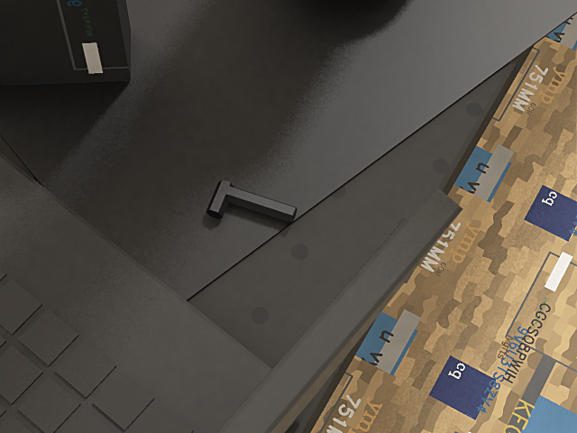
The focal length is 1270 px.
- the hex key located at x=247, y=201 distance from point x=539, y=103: 36.7 inches
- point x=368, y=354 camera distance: 49.2 inches
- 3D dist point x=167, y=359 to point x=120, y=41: 5.1 inches
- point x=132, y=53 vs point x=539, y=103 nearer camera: point x=132, y=53
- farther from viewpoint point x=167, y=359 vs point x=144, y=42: point x=144, y=42
